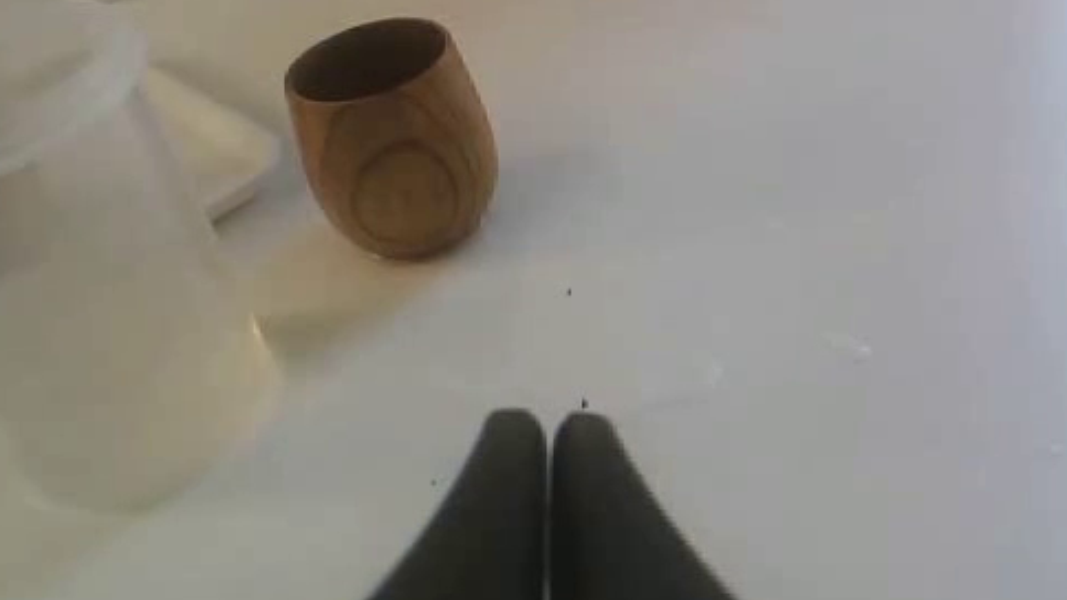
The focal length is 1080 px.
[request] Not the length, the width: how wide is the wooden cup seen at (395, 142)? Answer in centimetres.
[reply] That'd be about 7.7 centimetres.
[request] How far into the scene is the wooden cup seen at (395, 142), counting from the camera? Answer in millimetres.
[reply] That's 425 millimetres.
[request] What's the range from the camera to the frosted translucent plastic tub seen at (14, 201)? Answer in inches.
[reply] That's 12.5 inches.
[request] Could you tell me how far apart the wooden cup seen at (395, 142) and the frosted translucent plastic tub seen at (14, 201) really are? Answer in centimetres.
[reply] Around 14.7 centimetres, point to point.
